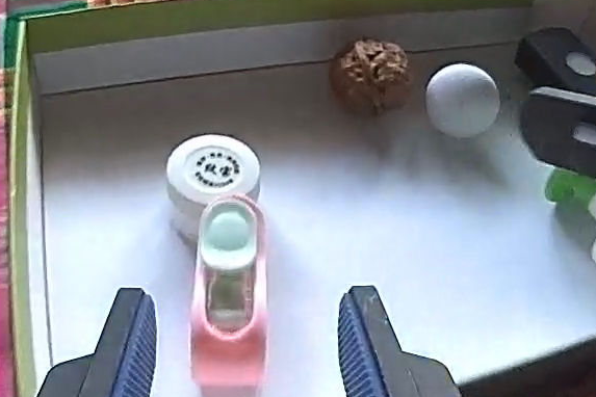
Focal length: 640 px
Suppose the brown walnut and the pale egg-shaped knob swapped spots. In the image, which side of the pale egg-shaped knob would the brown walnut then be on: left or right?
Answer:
right
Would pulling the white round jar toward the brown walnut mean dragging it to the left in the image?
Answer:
no
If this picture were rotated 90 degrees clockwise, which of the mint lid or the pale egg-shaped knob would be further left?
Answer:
the mint lid
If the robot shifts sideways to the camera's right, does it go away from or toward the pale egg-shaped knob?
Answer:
toward
